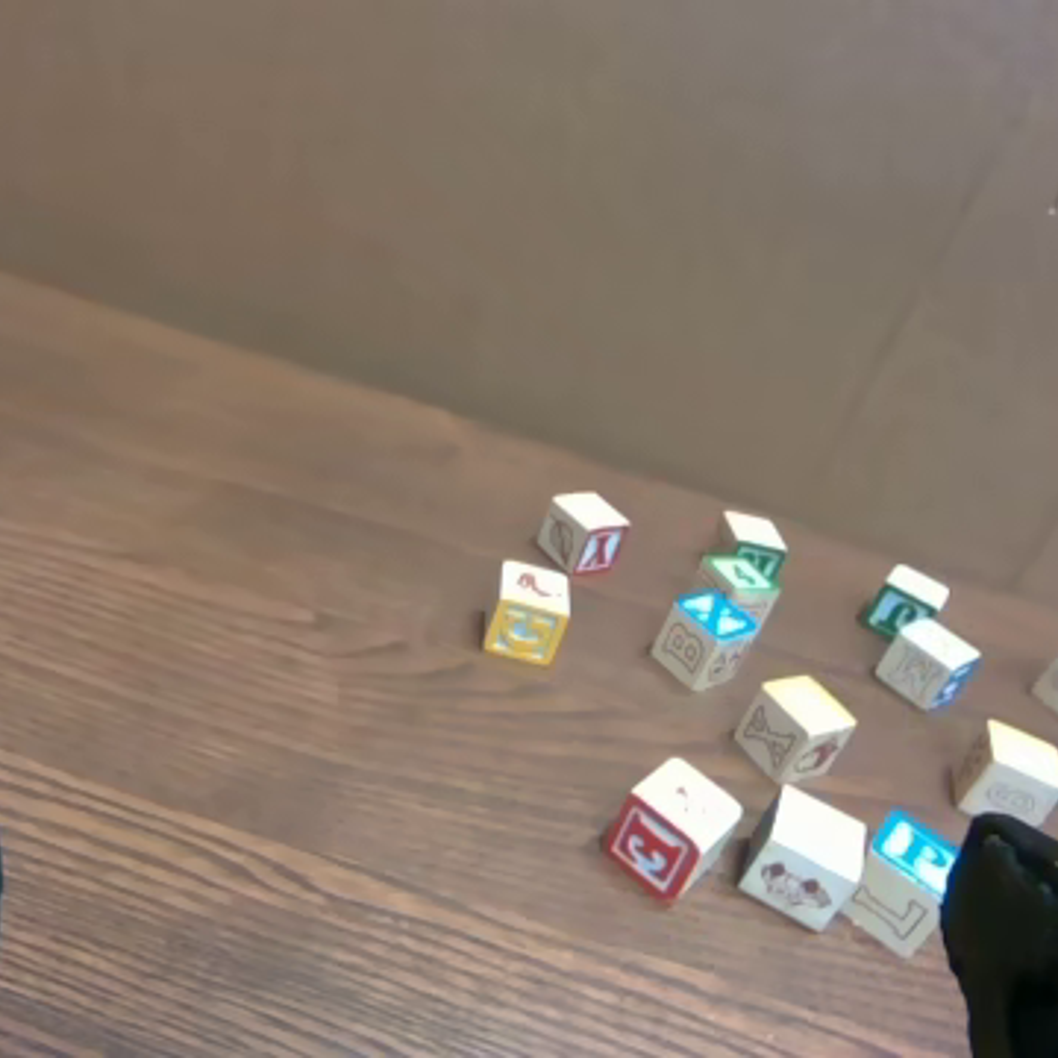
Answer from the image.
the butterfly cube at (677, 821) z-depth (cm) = 30.8
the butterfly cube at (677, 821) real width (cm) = 3.3
